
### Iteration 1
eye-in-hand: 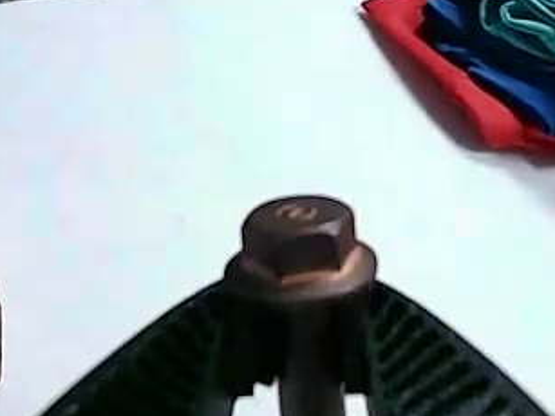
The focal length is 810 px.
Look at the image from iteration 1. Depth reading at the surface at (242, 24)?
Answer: The depth is 0.487 m.

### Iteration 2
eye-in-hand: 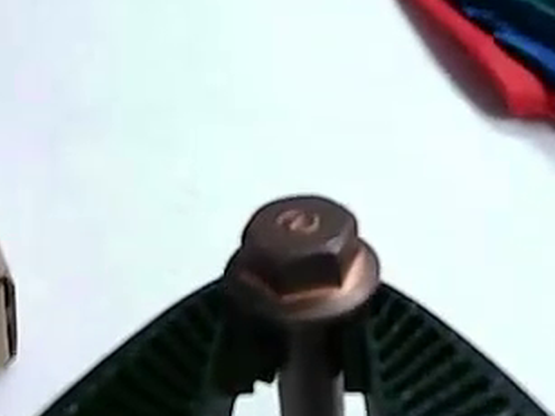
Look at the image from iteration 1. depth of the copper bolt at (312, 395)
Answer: The camera is 0.125 m from the copper bolt at (312, 395).
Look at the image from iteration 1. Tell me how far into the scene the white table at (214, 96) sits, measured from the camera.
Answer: The depth is 0.435 m.

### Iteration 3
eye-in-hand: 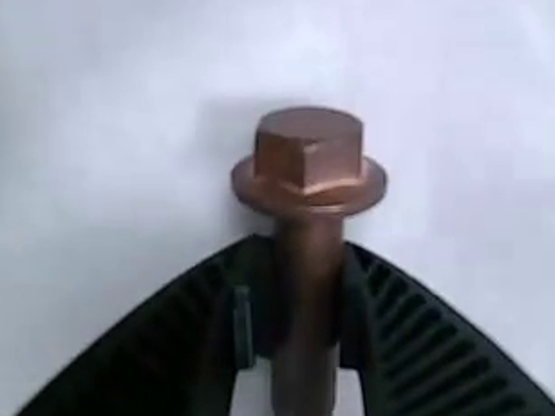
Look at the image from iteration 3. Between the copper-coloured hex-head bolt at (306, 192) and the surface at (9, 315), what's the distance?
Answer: Looks like 0.058 m.
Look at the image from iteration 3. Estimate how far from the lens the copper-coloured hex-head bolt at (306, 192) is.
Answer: Depth: 0.114 m.
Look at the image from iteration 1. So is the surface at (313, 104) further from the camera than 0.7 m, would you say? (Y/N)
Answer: N
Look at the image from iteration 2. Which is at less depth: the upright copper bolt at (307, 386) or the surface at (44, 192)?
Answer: I'd say the upright copper bolt at (307, 386).
